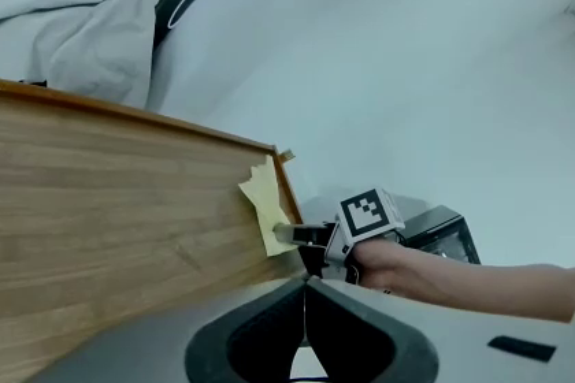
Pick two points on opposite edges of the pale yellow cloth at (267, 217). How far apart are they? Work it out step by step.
Real span: about 16.3 cm
Opposite edges: (254, 167), (278, 254)
Span in pixels = sqrt((278 - 254)^2 + (254 - 167)^2) = 90 px
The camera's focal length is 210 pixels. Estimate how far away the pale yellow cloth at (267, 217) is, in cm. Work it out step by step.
Depth = focal length * real span / span in pixels = 210 * 16.3 / 90 = 38.0 cm
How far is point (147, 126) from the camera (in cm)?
22.1
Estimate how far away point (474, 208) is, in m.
0.96
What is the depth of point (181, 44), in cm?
40.8
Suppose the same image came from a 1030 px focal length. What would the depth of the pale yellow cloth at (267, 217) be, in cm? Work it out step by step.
Depth = focal length * real span / span in pixels = 1030 * 16.3 / 90 = 186.5 cm
